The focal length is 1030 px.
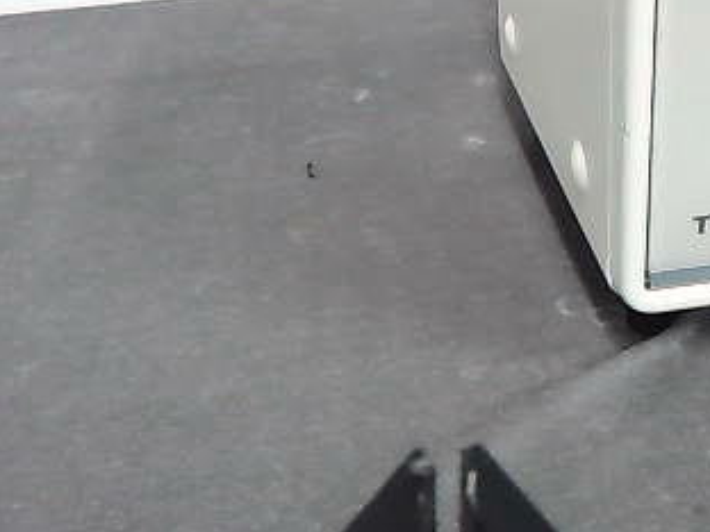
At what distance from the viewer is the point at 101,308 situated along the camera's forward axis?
0.39 meters

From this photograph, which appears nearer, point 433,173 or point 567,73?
point 567,73

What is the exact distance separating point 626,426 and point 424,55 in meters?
0.31

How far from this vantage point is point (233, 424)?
329 millimetres

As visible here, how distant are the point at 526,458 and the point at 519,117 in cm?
23.2

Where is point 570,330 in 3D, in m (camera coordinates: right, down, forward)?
(0.073, 0.022, 0.348)

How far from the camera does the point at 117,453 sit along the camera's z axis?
0.32 m

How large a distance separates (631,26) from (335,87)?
29.6cm

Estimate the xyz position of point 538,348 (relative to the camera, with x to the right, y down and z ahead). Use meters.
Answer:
(0.061, 0.028, 0.342)

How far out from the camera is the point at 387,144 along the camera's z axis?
480 millimetres

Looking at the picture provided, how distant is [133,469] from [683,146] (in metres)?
0.19

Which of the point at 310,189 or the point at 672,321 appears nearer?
the point at 672,321

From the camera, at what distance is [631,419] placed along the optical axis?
0.31 meters

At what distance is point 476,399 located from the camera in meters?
0.33

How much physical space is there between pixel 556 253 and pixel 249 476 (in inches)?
5.86

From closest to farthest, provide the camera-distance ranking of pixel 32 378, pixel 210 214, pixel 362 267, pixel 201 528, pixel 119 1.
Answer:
pixel 201 528 < pixel 32 378 < pixel 362 267 < pixel 210 214 < pixel 119 1

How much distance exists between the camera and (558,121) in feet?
1.18

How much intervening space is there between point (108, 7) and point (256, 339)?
40.0 centimetres

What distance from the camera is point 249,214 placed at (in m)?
0.44

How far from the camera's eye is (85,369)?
1.187 feet

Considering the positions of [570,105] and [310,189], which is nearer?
[570,105]

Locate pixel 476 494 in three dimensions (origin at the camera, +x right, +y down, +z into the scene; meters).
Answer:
(0.013, 0.024, 0.108)

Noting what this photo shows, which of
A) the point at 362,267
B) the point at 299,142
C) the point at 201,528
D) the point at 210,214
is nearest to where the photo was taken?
the point at 201,528
